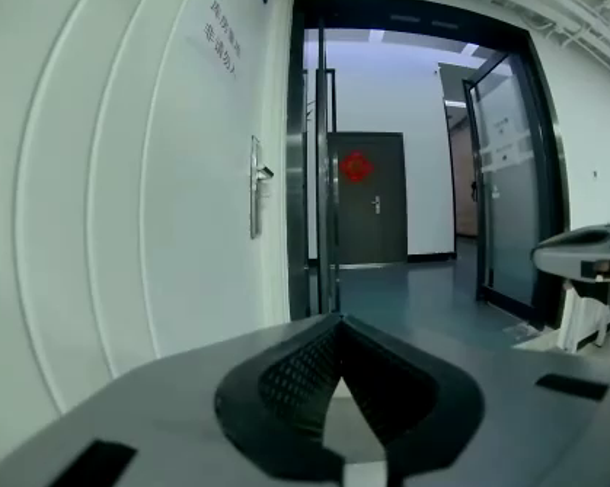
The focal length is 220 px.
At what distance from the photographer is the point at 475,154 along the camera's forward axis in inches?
62.32

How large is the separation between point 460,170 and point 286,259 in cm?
448.6

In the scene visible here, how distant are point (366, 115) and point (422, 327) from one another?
3.44 meters

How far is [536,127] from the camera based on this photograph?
0.87 m

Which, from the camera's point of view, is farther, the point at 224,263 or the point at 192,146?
the point at 224,263

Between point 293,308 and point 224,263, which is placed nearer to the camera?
point 224,263

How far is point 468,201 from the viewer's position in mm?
3728

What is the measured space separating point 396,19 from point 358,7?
0.29 metres

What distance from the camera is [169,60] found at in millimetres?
247

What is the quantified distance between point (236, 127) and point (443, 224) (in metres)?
3.87

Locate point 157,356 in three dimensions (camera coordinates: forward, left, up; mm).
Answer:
(282, 210, -167)

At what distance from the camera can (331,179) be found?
1805 mm

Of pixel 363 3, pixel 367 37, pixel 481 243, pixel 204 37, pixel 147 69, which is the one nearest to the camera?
pixel 147 69

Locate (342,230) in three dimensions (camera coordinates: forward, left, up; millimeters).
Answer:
(3644, -629, 212)

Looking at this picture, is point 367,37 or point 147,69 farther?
point 367,37

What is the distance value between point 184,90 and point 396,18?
5.493 feet

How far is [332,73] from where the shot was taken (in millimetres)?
1658

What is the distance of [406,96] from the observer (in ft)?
10.40

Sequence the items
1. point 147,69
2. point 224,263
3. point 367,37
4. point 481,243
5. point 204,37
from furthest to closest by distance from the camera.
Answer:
point 367,37 → point 481,243 → point 224,263 → point 204,37 → point 147,69

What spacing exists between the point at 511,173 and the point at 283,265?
182.2 cm

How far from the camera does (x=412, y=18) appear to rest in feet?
3.03

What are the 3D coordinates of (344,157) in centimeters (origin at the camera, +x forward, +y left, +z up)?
(349.4, -65.2, 145.5)

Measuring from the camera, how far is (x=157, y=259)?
11.68 inches
